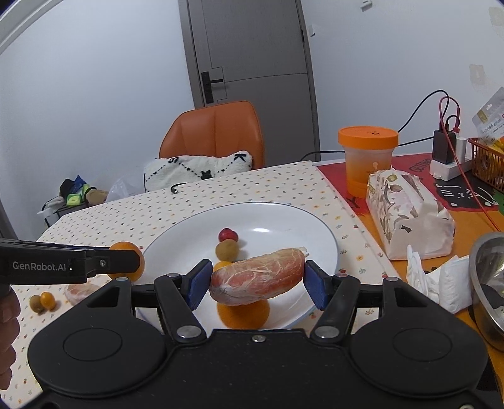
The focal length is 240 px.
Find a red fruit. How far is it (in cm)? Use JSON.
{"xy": [227, 234], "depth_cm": 27.6}
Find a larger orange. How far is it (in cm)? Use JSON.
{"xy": [244, 315], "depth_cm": 16.0}
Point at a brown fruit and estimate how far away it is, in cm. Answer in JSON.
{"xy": [226, 250], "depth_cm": 25.0}
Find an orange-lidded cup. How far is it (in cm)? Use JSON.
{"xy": [367, 159], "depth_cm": 32.4}
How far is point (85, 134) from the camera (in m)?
1.456
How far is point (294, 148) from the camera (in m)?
1.756
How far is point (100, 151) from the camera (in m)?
1.543
